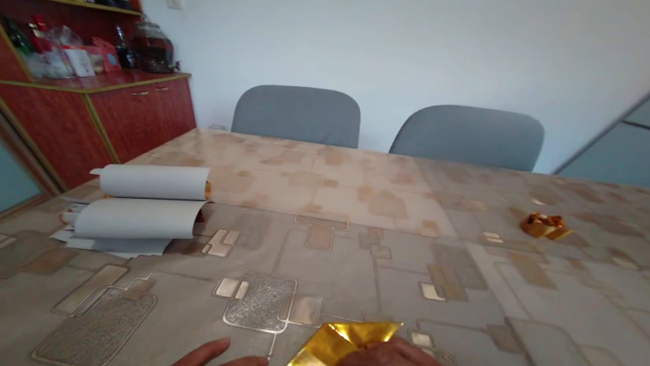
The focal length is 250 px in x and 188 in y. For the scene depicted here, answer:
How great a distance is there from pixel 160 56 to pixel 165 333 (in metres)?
1.769

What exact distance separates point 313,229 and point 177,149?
1.430 feet

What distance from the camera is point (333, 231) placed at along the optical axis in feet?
1.267

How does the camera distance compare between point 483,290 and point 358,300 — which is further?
point 483,290

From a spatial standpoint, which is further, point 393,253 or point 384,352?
point 393,253

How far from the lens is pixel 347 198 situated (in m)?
0.485

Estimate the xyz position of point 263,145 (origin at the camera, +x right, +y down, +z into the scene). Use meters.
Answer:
(-0.170, -0.135, 0.667)

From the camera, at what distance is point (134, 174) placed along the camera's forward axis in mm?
278

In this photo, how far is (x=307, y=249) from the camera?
1.117 ft

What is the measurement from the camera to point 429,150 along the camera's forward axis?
30.19 inches

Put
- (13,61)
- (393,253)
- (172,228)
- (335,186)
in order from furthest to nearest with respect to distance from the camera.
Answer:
(13,61) > (335,186) > (393,253) > (172,228)

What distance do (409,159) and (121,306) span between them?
720 millimetres

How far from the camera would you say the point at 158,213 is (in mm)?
263

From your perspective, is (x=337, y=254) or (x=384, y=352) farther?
(x=337, y=254)

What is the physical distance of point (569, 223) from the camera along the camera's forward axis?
1.720 feet

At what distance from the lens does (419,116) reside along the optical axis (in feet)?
2.509

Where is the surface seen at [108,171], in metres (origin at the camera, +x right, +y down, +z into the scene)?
(-0.263, -0.019, 0.275)

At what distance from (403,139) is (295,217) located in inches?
20.90

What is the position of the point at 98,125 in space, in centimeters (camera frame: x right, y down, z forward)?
(-97.0, -32.8, 97.7)

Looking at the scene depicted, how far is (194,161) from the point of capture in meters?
0.519

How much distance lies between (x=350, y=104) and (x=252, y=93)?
1.026 ft

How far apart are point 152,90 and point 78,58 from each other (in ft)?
1.001

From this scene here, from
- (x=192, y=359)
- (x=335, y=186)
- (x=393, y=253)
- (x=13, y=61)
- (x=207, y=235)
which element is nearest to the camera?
(x=192, y=359)
